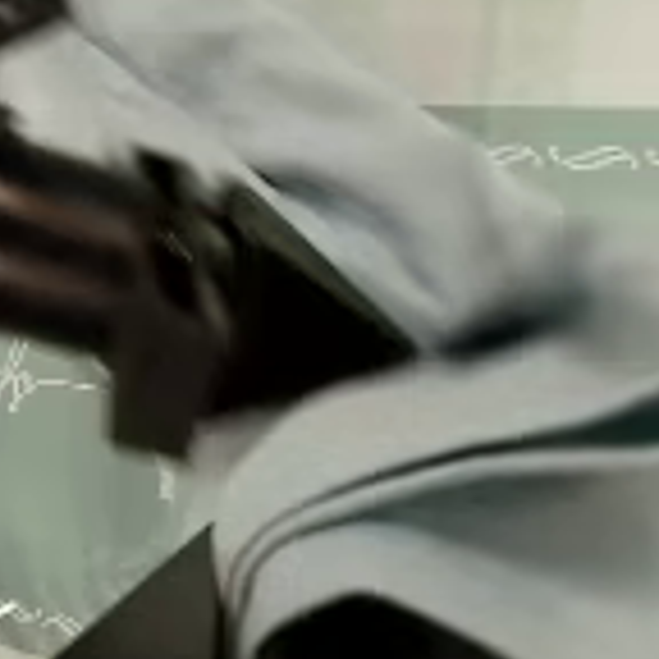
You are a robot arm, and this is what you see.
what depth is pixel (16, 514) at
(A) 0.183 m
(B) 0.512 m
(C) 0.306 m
(B) 0.512 m
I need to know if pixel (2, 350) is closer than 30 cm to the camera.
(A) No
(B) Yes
(A) No
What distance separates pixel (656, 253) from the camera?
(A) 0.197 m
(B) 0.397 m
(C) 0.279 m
(B) 0.397 m
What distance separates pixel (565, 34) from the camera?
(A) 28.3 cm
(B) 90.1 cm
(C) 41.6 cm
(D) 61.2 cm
(C) 41.6 cm
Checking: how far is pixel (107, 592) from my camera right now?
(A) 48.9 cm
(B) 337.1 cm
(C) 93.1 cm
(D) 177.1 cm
(A) 48.9 cm
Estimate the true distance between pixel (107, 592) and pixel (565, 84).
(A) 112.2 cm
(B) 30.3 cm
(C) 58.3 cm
(B) 30.3 cm
